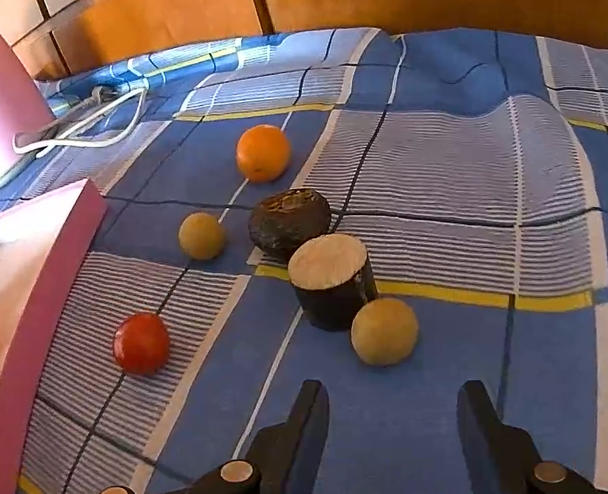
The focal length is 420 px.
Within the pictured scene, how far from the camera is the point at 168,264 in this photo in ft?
0.81

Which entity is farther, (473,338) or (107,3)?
(107,3)

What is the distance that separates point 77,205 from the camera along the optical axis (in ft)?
0.90

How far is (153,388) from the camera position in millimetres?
185

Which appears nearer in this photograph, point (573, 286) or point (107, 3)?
point (573, 286)

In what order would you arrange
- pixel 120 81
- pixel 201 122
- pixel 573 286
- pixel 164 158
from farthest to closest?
pixel 120 81 → pixel 201 122 → pixel 164 158 → pixel 573 286

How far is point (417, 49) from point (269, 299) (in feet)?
0.88

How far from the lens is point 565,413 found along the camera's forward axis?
12.3 centimetres

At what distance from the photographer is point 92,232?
11.36 inches

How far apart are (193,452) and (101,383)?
0.07m

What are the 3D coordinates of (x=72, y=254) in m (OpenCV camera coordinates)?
(-0.161, 0.002, 0.260)

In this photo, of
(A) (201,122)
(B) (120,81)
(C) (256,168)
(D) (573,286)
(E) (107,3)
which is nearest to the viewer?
(D) (573,286)

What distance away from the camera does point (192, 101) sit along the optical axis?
0.40 meters

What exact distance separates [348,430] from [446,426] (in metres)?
0.04

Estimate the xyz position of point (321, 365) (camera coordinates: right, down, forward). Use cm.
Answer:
(0.7, 4.9, 17.1)

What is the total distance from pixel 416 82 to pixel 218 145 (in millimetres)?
163

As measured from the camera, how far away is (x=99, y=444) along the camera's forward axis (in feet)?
0.55

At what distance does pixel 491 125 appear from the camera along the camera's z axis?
25.1 cm

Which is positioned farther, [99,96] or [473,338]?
[99,96]

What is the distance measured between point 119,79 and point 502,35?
1.663 feet

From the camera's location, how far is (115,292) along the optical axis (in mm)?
242

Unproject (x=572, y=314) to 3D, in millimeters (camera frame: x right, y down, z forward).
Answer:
(110, 27, 147)

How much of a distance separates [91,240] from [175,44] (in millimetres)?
337
